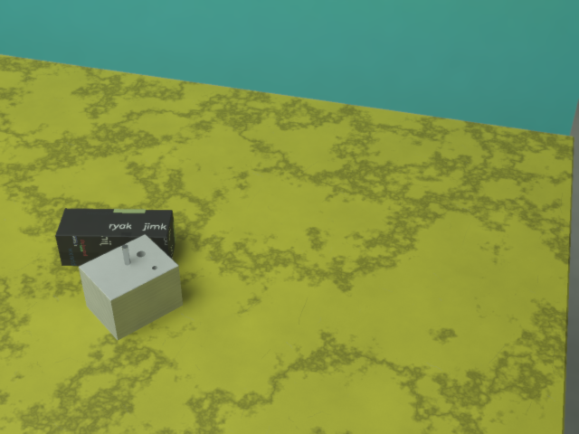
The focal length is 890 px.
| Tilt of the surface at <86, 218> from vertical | 90° |
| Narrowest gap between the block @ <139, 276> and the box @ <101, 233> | 7mm |
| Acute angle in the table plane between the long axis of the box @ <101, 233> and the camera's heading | 89° |
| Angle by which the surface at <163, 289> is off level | 90° |
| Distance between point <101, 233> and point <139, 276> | 77mm |
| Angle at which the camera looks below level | 39° |
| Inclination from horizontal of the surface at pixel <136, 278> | 0° |
